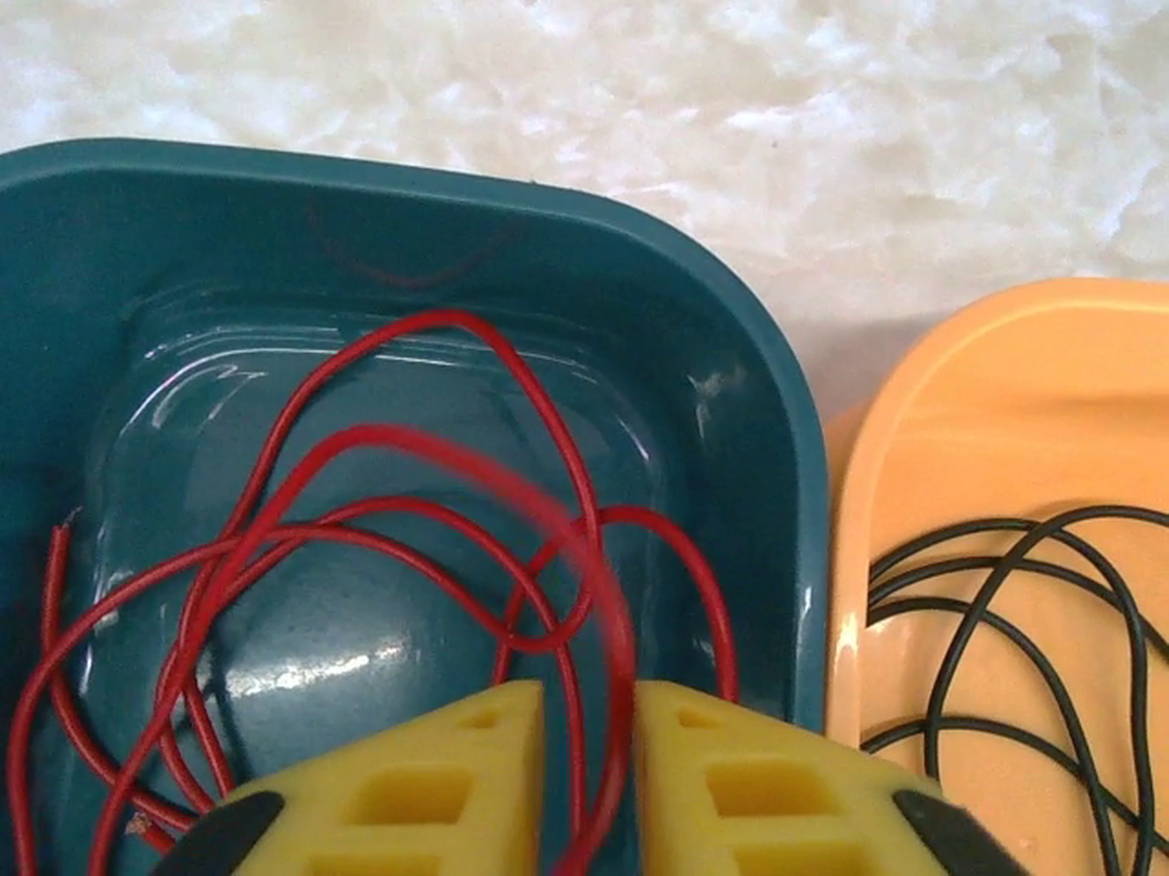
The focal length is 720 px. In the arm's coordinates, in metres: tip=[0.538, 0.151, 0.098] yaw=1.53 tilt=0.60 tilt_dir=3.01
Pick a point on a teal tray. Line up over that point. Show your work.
Teal tray: pixel (777, 438)
Where the gripper would land: (567, 648)
Offset right in the picture ≈ 0.034 m
Offset up in the picture ≈ 0.040 m
Picture right, in the arm's axes = (cos(yaw), sin(yaw)) = (cos(1.53), sin(1.53)) = (0.041, 0.999)
Picture up, in the arm's axes = (-sin(yaw), cos(yaw)) = (-0.999, 0.041)
Move = offset right · picture right + offset up · picture up = 0.034 · (0.041, 0.999) + 0.040 · (-0.999, 0.041) = (-0.039, 0.036) m
New position = tip + move = (0.538, 0.151) + (-0.039, 0.036) = (0.499, 0.187) m
Length of the move = √((-0.039)² + 0.036²) = 0.053 m
Lined up to begin with (within 0.02 m)? 0.053 ≥ 0.02, so no
